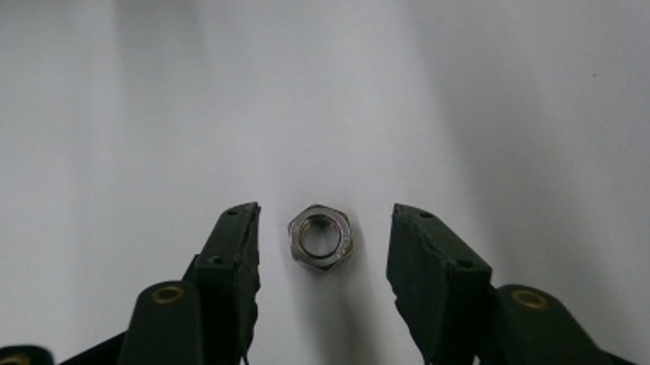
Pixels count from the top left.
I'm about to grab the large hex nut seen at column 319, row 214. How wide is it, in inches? 0.9 in
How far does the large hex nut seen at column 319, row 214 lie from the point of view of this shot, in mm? 134 mm
